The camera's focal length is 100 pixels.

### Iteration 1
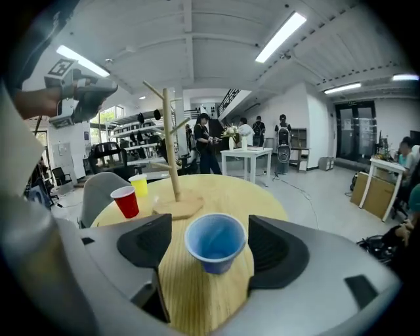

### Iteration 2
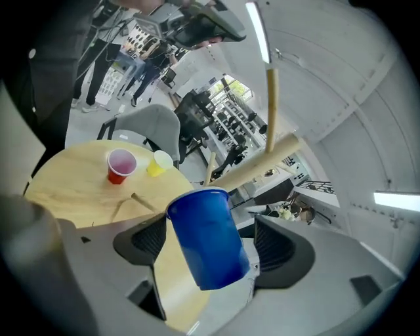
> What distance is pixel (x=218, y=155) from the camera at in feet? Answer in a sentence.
The depth is 10.4 ft.
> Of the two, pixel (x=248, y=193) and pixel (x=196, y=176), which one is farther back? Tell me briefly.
Farther: pixel (x=248, y=193)
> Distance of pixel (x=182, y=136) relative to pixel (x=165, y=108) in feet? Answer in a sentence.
My estimate is 2.4 ft.
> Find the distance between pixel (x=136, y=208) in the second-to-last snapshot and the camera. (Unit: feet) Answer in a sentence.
Its depth is about 0.8 ft.
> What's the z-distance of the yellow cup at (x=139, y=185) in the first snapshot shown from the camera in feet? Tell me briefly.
About 1.1 ft from the camera.
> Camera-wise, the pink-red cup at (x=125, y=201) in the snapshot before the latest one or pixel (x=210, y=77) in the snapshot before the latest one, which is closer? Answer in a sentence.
The pink-red cup at (x=125, y=201) in the snapshot before the latest one is in front.
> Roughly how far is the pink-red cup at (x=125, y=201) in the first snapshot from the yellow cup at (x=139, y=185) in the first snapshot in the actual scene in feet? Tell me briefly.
About 0.5 ft, straight-line.
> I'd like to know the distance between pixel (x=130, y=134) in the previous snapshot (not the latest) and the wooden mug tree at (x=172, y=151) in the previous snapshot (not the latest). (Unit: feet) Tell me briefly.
About 8.7 ft, straight-line.
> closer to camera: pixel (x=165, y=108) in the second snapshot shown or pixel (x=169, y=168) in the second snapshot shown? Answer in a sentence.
That would be pixel (x=169, y=168) in the second snapshot shown.
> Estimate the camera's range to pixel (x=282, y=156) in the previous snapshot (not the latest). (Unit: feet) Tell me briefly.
7.3 ft, roughly.
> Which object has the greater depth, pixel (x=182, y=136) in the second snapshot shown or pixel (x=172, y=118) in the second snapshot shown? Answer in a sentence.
It would be pixel (x=182, y=136) in the second snapshot shown.
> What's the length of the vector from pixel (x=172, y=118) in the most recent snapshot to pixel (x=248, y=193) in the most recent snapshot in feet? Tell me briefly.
About 8.3 ft apart.
